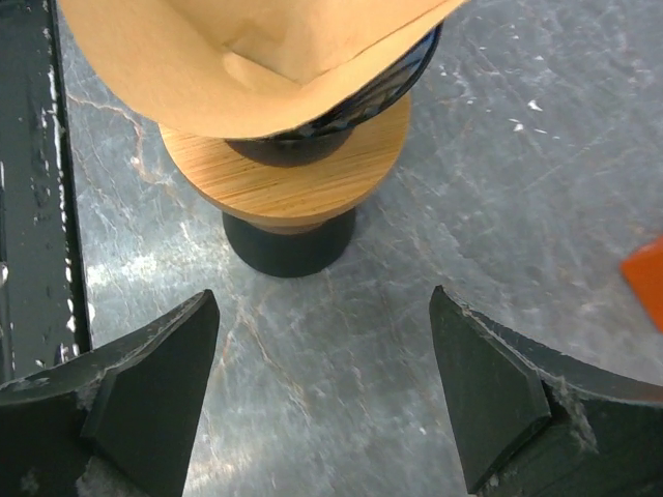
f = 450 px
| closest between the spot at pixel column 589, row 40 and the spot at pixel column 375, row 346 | the spot at pixel column 375, row 346 |
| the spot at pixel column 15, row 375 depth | 27 cm |
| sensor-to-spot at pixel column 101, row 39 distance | 9 cm |
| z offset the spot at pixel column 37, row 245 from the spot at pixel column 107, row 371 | 22 cm |
